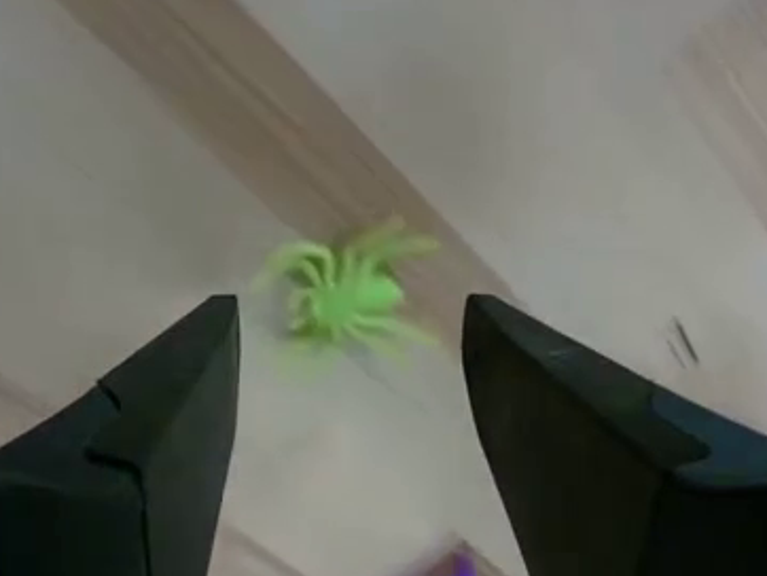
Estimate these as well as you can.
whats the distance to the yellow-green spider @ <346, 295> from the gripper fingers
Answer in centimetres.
1.4 cm

